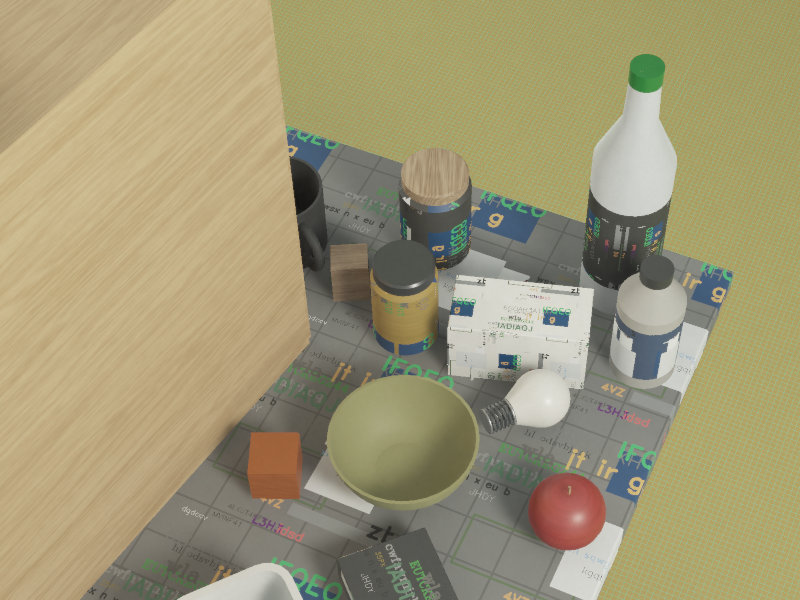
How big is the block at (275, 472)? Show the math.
Real size ≈ 5.9 cm
Edge pixels: (275, 433), (275, 498)
Apparent size = 498 - 433 = 65 px
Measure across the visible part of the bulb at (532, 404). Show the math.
Real size ≈ 7.4 cm
Edge pixels: (500, 430), (562, 380)
Apparent size = sqrt((562 - 500)^2 + (430 - 380)^2) = 80 px
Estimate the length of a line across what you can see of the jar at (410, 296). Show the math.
Real size ≈ 6.3 cm
Edge pixels: (371, 298), (438, 296)
Apparent size = sqrt((438 - 371)^2 + (298 - 296)^2) = 67 px
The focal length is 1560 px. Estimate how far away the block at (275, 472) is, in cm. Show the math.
Distance from the camera = focal length * real size / apparent size = 1560 * 5.9 / 65 = 141.6 cm
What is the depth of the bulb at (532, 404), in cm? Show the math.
Distance from the camera = focal length * real size / apparent size = 1560 * 7.4 / 80 = 144.3 cm
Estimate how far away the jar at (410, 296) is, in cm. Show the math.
Distance from the camera = focal length * real size / apparent size = 1560 * 6.3 / 67 = 146.7 cm
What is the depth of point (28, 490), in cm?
121.0
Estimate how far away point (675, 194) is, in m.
2.55
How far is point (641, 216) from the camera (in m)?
1.42
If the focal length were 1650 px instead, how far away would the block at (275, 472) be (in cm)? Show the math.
Distance from the camera = focal length * real size / apparent size = 1650 * 5.9 / 65 = 149.8 cm
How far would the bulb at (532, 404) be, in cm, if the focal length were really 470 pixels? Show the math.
Distance from the camera = focal length * real size / apparent size = 470 * 7.4 / 80 = 43.5 cm
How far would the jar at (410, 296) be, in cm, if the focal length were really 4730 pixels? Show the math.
Distance from the camera = focal length * real size / apparent size = 4730 * 6.3 / 67 = 444.8 cm
